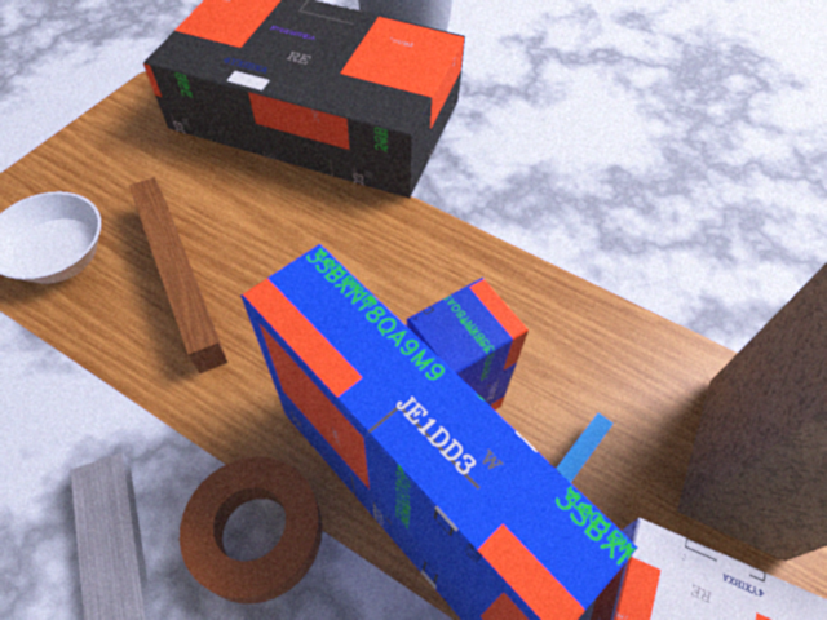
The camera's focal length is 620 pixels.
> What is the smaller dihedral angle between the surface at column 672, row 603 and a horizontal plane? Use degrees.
About 0°.
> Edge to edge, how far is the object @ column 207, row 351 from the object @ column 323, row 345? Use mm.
About 46 mm.
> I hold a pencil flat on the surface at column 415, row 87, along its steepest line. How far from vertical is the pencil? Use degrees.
About 90°.
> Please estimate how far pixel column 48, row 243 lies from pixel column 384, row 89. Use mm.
About 225 mm.
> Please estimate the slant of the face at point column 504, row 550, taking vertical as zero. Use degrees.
About 90°.
